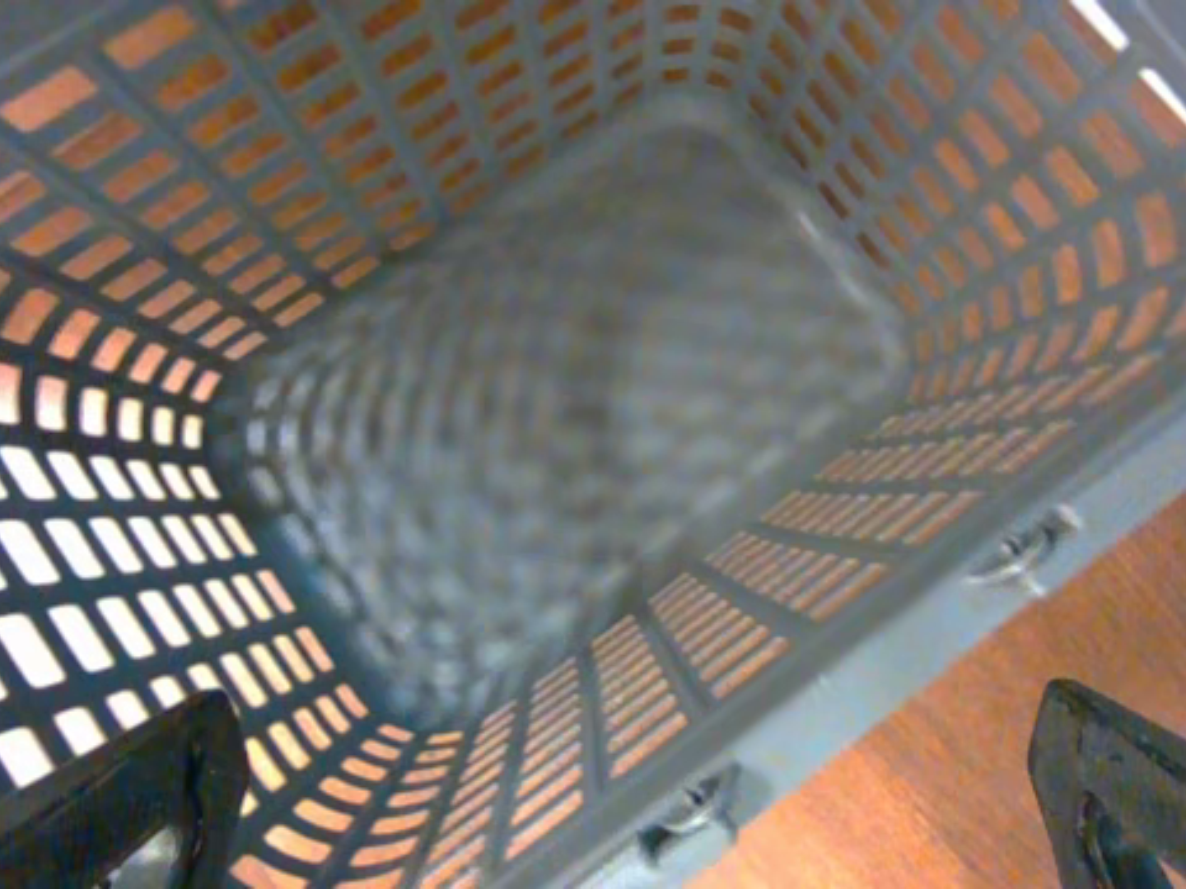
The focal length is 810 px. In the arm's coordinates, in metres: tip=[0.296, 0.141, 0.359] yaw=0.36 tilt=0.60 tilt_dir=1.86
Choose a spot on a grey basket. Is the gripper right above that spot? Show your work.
Grey basket: pixel (520, 374)
Going straight down, the gripper lands at: (610, 597)
Offset right in the image ≈ -0.054 m
Offset up in the image ≈ 0.124 m
Image right, in the arm's axes = (cos(yaw), sin(yaw)) = (cos(0.36), sin(0.36)) = (0.936, 0.352)
Image up, in the arm's axes = (-sin(yaw), cos(yaw)) = (-0.352, 0.936)
Move = offset right × image right + offset up × image up = -0.054 × (0.936, 0.352) + 0.124 × (-0.352, 0.936) = (-0.094, 0.097) m
Goal = tip + move = (0.296, 0.141) + (-0.094, 0.097) = (0.202, 0.238) m
Distance to move = √((-0.094)² + 0.097²) = 0.135 m
Lined up (within 0.02 m)? 0.135 ≥ 0.02, so no
